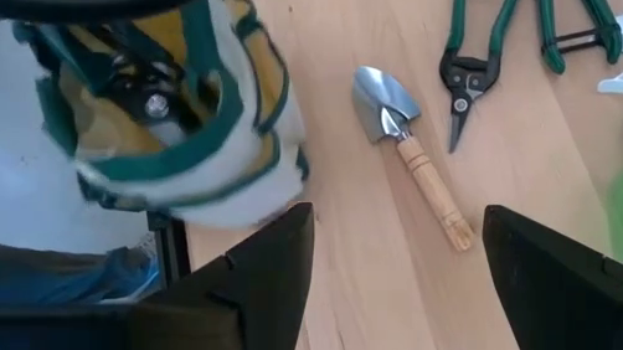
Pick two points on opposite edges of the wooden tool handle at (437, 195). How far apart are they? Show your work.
Actual span ~ 9.2 cm
Edge pixels: (405, 140), (468, 247)
Apparent span = sqrt((468 - 405)**2 + (247 - 140)**2) = 124 px
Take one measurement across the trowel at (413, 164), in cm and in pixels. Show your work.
Actual span ~ 14.9 cm
Edge pixels: (367, 67), (444, 230)
Apparent span = sqrt((444 - 367)**2 + (230 - 67)**2) = 180 px
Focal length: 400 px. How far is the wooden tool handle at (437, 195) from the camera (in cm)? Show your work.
Distance = focal length * actual span / apparent span = 400 * 9.2 / 124 = 29.7 cm
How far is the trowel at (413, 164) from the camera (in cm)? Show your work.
Distance = focal length * actual span / apparent span = 400 * 14.9 / 180 = 33.1 cm
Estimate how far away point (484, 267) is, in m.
0.29
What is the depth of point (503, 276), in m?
0.10
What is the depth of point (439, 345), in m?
0.29
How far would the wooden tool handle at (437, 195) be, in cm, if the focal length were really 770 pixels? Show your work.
Distance = focal length * actual span / apparent span = 770 * 9.2 / 124 = 57.1 cm
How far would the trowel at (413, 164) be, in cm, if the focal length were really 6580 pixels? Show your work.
Distance = focal length * actual span / apparent span = 6580 * 14.9 / 180 = 544.7 cm
